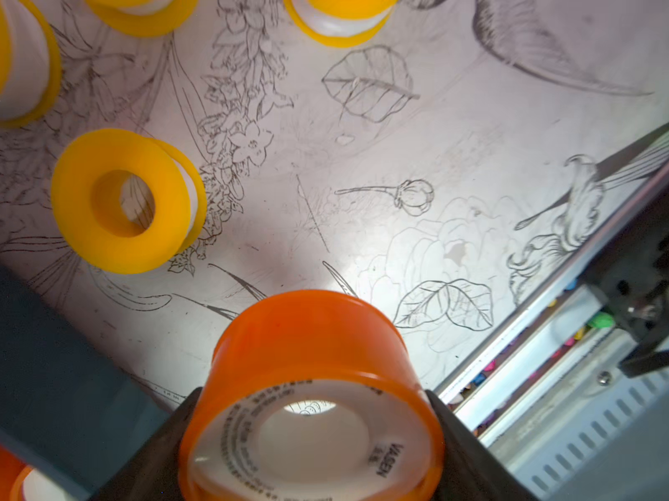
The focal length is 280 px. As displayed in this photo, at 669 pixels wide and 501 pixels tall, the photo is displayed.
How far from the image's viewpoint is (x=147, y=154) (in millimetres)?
111

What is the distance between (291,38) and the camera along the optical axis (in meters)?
0.133

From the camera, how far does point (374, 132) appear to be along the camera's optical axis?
149 mm

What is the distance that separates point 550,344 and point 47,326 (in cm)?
28.8

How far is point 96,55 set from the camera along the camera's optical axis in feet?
0.397

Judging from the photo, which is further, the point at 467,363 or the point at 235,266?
the point at 467,363

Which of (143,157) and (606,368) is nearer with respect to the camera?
(143,157)

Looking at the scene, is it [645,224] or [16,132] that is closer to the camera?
[16,132]

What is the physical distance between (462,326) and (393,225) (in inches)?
3.07

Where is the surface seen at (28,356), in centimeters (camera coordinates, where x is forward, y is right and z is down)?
(10.7, -12.5, 4.1)

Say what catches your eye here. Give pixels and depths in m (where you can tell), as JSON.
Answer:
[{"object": "storage box", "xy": [12, 338], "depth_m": 0.106}, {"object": "orange tape spool", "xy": [307, 342]}]

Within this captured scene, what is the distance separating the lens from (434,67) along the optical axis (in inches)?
5.80

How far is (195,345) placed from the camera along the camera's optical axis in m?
0.157

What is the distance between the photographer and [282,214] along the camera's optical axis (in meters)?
0.150

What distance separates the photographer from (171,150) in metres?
0.133

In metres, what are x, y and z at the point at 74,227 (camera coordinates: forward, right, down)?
(0.112, -0.111, -0.009)

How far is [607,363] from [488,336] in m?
0.087

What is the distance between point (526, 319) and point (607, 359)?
0.067 meters
